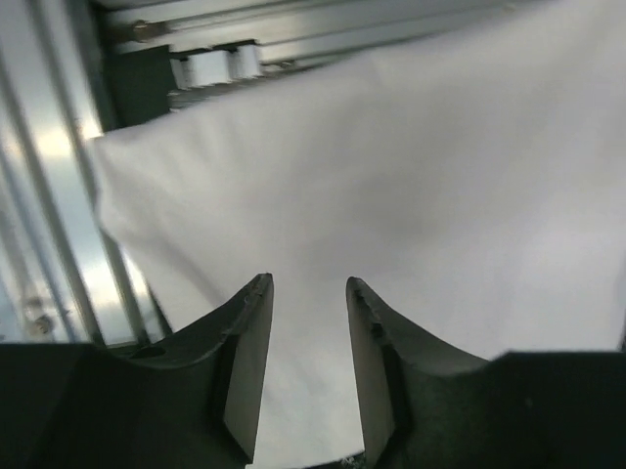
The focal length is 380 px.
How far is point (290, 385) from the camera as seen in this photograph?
243mm

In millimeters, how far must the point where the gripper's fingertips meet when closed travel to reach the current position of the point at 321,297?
79

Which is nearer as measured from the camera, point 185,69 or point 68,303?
point 185,69

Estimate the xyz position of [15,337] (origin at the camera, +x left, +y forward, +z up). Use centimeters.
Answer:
(18.9, 23.8, -6.3)

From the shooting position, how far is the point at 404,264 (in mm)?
221

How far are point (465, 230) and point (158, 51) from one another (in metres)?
0.20

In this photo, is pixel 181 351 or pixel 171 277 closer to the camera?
pixel 181 351

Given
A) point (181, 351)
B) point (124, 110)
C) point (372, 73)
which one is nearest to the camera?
point (181, 351)

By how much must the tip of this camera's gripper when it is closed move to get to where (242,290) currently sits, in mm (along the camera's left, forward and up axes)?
(22, -24, 2)

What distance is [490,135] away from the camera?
20.3 cm

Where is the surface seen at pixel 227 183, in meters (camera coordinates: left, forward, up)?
(0.046, 0.201, 0.029)

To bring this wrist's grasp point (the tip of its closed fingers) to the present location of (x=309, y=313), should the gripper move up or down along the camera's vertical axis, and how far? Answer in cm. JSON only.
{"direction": "down", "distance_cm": 2.6}

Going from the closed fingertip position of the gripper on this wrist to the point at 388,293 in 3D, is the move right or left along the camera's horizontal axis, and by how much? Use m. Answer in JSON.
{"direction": "right", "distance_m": 0.046}

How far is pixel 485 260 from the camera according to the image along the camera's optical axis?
22.1 cm

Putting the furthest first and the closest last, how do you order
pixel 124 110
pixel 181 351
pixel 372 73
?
pixel 124 110
pixel 372 73
pixel 181 351

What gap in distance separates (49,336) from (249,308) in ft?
0.66

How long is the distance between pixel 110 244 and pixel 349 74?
0.551 feet

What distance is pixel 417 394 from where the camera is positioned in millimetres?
54

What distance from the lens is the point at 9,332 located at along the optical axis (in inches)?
9.36

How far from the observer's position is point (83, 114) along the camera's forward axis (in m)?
0.20

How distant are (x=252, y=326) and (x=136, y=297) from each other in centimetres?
16.5

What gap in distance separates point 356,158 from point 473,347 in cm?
13.9

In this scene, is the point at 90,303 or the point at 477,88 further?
the point at 90,303

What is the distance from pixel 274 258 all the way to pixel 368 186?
6.7 centimetres

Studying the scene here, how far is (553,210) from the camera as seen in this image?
0.21 m

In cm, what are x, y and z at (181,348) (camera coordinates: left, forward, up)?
(2.7, 7.8, -2.3)

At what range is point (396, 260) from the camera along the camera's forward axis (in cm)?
22.0
